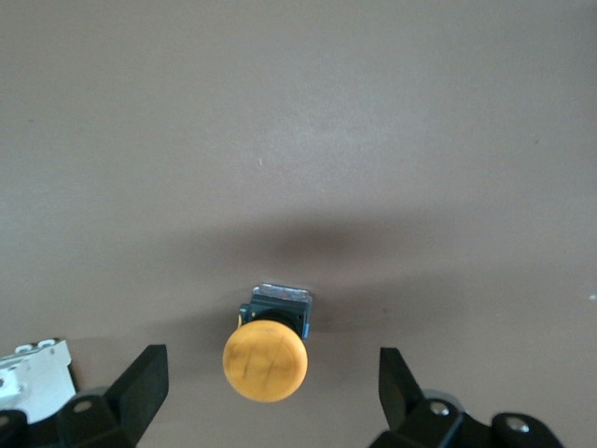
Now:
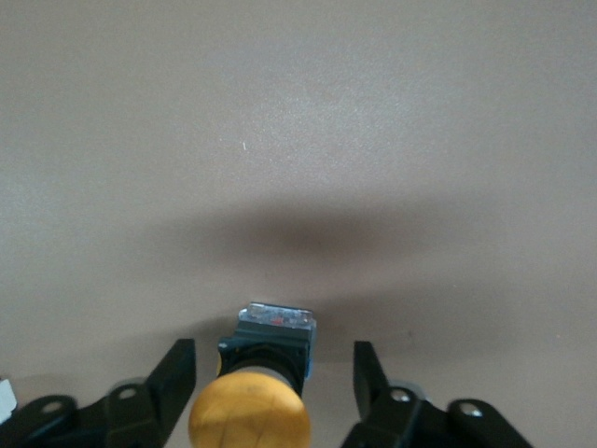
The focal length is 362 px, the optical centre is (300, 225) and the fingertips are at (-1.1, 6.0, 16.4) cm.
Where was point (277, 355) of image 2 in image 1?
[283, 316]
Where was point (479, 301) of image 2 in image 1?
[439, 287]
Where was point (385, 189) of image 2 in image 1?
[368, 198]
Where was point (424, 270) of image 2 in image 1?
[398, 264]
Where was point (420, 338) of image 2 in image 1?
[392, 313]
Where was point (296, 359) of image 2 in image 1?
[296, 321]
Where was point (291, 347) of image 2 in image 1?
[293, 313]
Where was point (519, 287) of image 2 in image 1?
[468, 277]
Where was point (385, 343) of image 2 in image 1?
[365, 316]
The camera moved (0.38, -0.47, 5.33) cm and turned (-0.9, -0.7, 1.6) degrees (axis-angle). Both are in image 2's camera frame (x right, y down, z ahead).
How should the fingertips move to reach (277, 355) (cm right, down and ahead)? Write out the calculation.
Same point in image 1: (283, 316)
Lens distortion: small
Corrected for the turn = (283, 316) rotated by (0.9, 0.7, -1.6) degrees = (290, 310)
Parallax in y = 310 - 355 = -45 px
Pixels from centre = 310 - 225 = 85 px
Depth = (focal length * move down - pixels from centre * move ahead) / parallax = (362 * (-0.47) - 85 * 5.33) / (-45) = (-170.14 - 453.05) / (-45) = -623.19 / (-45) = 13.8 cm
Right of the camera = (x - centre x) * depth / focal length = (277 - 300) * 13.8 / 362 = -0.9 cm
Down from the camera = (y - centre y) * depth / focal length = (355 - 225) * 13.8 / 362 = 5.0 cm
Offset = (right, down, depth) - fingertips = (-0.9, 5.0, 13.8) - (-1.1, 6.0, 16.4) = (0.2, -1.0, -2.6) cm
Would closing now pinch that exact spot? maybe
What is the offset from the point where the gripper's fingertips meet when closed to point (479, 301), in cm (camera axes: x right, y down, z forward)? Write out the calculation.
Same point in image 1: (439, 287)
Lens distortion: small
Corrected for the turn = (439, 287) rotated by (0.9, 0.7, -1.6) degrees = (445, 277)
Parallax in x = 445 - 479 = -34 px
Pixels from centre = 445 - 300 = 145 px
Depth = (focal length * move right - pixels from centre * move ahead) / parallax = (362 * 0.38 - 145 * 5.33) / (-34) = (137.56 - 772.85) / (-34) = -635.29 / (-34) = 18.7 cm
Right of the camera = (x - centre x) * depth / focal length = (479 - 300) * 18.7 / 362 = 9.2 cm
Down from the camera = (y - centre y) * depth / focal length = (301 - 225) * 18.7 / 362 = 3.9 cm
Offset = (right, down, depth) - fingertips = (9.2, 3.9, 18.7) - (-1.1, 6.0, 16.4) = (10.3, -2.1, 2.3) cm
Would closing now pinch that exact spot? no
